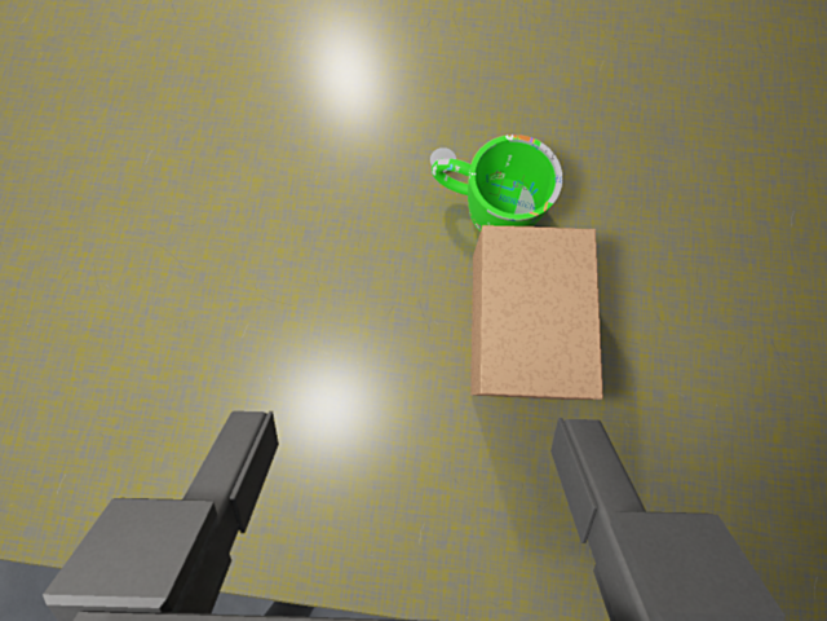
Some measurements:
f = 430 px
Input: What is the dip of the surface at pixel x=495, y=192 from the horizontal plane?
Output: 0 degrees
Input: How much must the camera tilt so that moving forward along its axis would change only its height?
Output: 12 degrees
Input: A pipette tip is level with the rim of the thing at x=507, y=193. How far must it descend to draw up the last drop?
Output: 0.056 metres
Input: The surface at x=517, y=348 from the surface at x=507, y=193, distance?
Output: 0.171 metres
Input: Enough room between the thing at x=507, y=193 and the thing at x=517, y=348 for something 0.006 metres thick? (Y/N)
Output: Y
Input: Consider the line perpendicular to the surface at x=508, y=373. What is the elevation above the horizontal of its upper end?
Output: 90 degrees
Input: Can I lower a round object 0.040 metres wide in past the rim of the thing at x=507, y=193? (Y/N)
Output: Y
